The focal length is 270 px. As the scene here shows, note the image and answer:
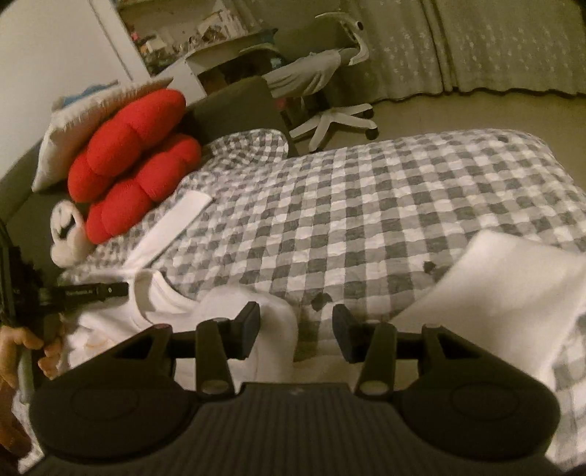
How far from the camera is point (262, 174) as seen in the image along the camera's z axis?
1.323 ft

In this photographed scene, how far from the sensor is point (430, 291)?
0.152 meters

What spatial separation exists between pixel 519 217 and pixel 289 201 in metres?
0.241

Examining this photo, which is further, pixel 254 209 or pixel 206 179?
pixel 206 179

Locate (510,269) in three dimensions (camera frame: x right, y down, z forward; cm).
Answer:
(13.2, 1.6, 12.6)

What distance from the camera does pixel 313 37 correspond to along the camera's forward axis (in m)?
1.064

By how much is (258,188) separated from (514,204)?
0.308 m

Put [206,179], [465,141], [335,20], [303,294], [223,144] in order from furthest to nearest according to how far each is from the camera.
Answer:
[335,20] → [223,144] → [206,179] → [465,141] → [303,294]

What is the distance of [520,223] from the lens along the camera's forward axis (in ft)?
0.525

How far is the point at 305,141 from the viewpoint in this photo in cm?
139.8

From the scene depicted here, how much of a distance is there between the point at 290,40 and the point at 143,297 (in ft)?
4.742

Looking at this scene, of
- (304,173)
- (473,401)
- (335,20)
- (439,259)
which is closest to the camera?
(473,401)

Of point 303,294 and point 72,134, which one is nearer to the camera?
point 303,294

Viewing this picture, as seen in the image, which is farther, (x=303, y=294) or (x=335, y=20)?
(x=335, y=20)

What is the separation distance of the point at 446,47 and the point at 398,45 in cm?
29.1

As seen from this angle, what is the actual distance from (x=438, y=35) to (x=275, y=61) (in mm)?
978

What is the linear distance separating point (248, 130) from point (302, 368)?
0.583m

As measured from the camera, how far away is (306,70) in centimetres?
93.7

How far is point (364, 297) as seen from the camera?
7.21 inches

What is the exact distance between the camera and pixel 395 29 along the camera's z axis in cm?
111.0

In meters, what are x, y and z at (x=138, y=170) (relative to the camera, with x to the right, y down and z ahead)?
(-0.329, -0.155, 0.493)

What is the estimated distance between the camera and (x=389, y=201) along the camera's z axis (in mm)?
241

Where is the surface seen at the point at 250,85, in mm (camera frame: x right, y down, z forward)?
(-108, -391, 586)
